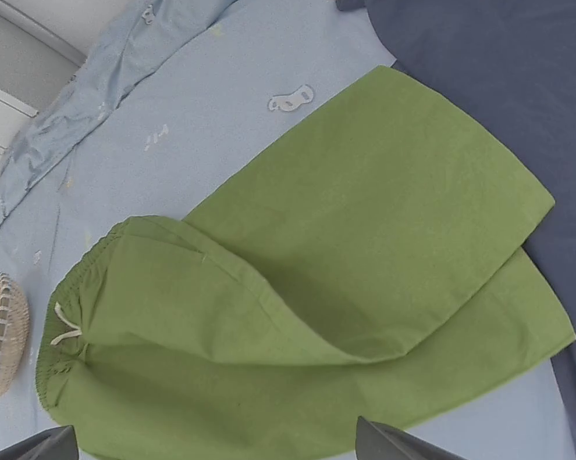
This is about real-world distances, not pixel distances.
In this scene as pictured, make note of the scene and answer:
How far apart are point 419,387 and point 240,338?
0.419 feet

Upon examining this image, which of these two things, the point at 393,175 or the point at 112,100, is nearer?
the point at 393,175

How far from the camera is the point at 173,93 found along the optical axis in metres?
0.461

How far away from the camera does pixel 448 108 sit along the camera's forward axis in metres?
0.206

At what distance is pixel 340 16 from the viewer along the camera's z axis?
0.352 meters

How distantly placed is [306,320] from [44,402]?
1.102ft

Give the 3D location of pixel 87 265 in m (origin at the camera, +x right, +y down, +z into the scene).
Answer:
(-0.244, 0.038, 0.315)

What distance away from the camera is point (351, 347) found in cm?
18.4

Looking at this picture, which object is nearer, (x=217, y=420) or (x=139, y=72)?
(x=217, y=420)

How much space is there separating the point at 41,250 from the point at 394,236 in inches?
26.29

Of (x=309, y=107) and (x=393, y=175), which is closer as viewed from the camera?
(x=393, y=175)

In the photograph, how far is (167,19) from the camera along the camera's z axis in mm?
510

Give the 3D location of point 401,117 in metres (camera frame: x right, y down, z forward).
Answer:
(0.085, -0.083, 0.222)

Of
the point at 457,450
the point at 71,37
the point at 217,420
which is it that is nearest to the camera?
the point at 457,450

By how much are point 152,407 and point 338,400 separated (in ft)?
0.552

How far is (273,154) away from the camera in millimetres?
262

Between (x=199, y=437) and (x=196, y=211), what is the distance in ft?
0.667

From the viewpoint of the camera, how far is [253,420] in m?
0.196

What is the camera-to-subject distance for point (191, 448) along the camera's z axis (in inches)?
7.84

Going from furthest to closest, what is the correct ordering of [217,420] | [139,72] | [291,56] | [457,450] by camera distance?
1. [139,72]
2. [291,56]
3. [217,420]
4. [457,450]

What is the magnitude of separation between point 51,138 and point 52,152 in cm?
3.9

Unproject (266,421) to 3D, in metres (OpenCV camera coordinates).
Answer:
(-0.010, 0.138, 0.193)

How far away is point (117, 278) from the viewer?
274mm
